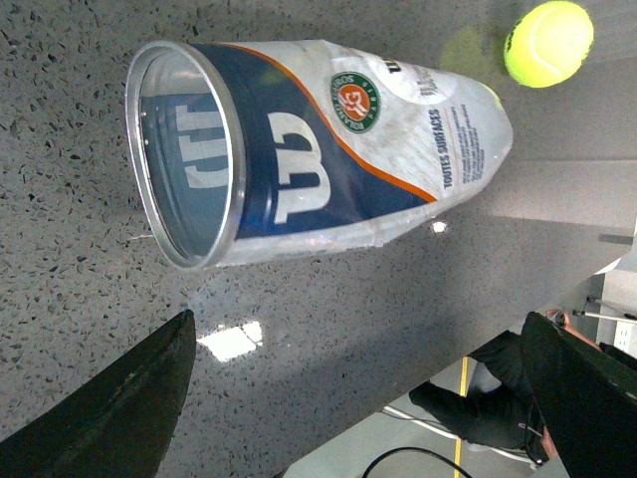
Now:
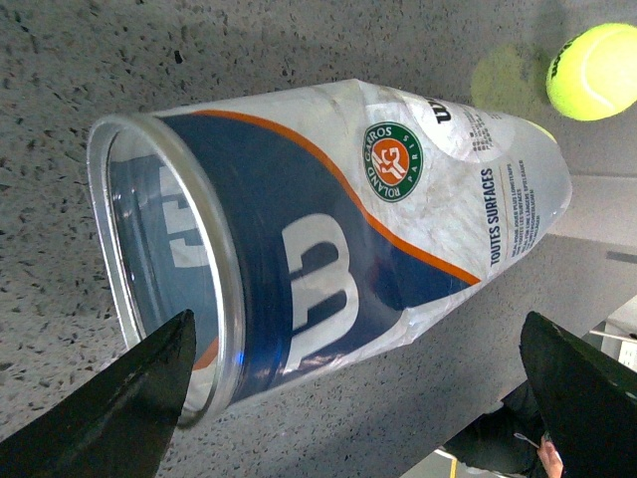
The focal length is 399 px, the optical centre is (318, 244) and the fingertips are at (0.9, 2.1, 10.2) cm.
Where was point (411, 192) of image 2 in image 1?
[372, 127]
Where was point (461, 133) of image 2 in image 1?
[410, 81]
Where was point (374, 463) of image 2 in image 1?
[368, 385]
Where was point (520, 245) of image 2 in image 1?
[469, 173]
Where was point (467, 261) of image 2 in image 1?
[423, 182]
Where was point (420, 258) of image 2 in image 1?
[383, 178]
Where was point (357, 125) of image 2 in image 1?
[325, 73]
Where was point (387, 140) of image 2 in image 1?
[350, 86]
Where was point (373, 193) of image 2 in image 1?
[341, 124]
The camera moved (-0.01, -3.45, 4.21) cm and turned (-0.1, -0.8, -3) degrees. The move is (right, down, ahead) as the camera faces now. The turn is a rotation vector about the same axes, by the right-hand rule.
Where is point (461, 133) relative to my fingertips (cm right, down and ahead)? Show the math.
Same point in image 1: (410, 81)
Lens distortion: small
With the camera's turn undone = (410, 81) rotated by (0.1, 0.8, 3) degrees = (424, 85)
Shift in y = 85 - 133 = -48 px
Pixels from centre = 85 - 244 = -159 px
Depth = (focal length · move down - pixels from centre · move ahead) / shift = (399 · (-3.45) - (-159) · 4.21) / (-48) = (-1376.55 - (-669.39)) / (-48) = -707.16 / (-48) = 14.7 cm
Right of the camera = (x - centre x) · depth / focal length = (461 - 318) · 14.7 / 399 = 5.3 cm
Down from the camera = (y - centre y) · depth / focal length = (133 - 244) · 14.7 / 399 = -4.1 cm
Offset = (right, down, depth) - fingertips = (5.3, -4.1, 14.7) - (0.9, 2.1, 10.2) = (4.4, -6.2, 4.5) cm
Between the fingers? no
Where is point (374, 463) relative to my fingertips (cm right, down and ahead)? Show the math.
Same point in image 1: (368, 385)
Lens distortion: small
With the camera's turn undone = (368, 385) rotated by (0.1, 0.8, 3) degrees = (366, 387)
Shift in y = 387 - 463 = -76 px
Pixels from centre = 387 - 244 = 143 px
Depth = (focal length · move down - pixels from centre · move ahead) / shift = (399 · (-3.45) - 143 · 4.21) / (-76) = (-1376.55 - 602.03) / (-76) = -1978.58 / (-76) = 26.0 cm
Right of the camera ≈ 3.7 cm
Down from the camera ≈ 14.4 cm
Offset = (right, down, depth) - fingertips = (3.7, 14.4, 26.0) - (0.9, 2.1, 10.2) = (2.8, 12.3, 15.8) cm
Between the fingers? no
